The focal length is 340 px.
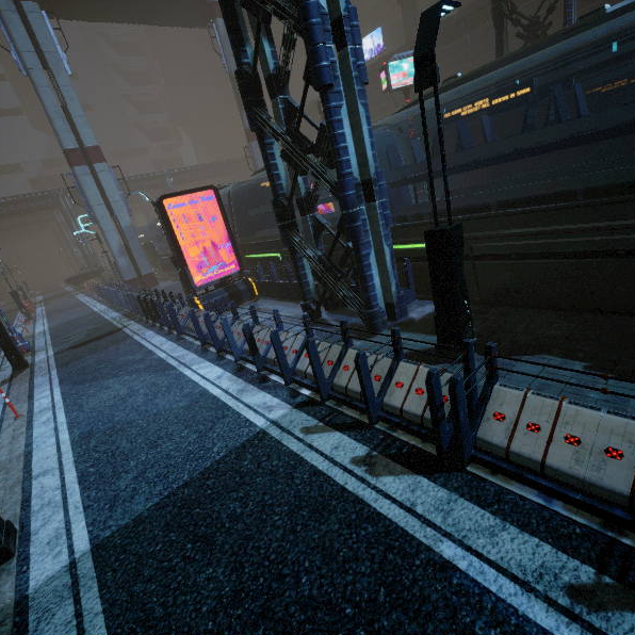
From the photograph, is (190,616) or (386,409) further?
(386,409)

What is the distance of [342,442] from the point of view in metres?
5.20

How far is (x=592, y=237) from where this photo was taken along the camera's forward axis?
6567mm

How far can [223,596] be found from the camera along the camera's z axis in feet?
11.5

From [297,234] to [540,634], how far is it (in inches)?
340

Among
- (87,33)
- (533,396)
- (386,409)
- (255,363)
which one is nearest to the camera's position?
(533,396)

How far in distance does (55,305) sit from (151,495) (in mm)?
35976

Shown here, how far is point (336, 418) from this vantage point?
229 inches

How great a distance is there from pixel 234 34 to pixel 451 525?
34.1ft

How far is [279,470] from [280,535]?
1056mm

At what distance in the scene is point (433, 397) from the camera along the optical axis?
4104 millimetres

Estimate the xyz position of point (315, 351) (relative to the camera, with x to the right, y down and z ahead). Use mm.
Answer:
(-31, 597, 5980)

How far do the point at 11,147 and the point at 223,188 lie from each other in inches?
3182

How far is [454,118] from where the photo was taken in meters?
7.73

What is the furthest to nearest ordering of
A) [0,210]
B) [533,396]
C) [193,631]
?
[0,210] > [533,396] > [193,631]

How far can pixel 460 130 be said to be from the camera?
8.10 metres

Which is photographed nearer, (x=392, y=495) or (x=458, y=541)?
(x=458, y=541)

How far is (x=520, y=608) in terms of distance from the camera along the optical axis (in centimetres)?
280

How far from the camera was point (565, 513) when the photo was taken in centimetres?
340

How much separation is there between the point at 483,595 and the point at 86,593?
4.33 metres

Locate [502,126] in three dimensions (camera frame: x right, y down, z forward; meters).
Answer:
(7.43, -7.68, 13.90)

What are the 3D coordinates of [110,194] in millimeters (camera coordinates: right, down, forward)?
(-14646, -8660, 24277)
